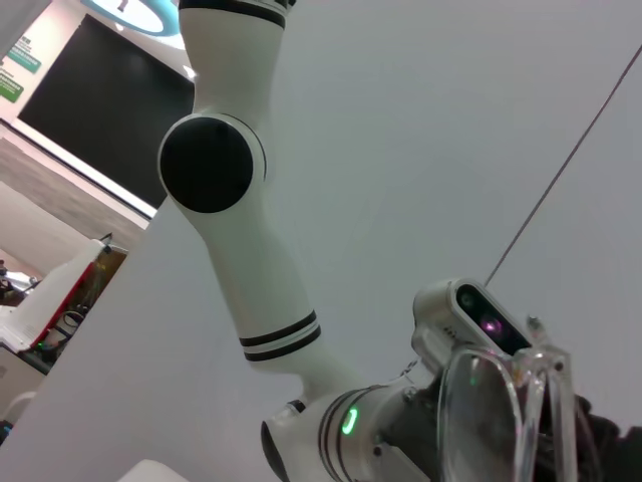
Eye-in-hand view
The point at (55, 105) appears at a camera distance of 561.3 centimetres.
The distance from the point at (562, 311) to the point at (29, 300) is 165.8 centimetres.
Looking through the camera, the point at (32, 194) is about 445.5 centimetres away.
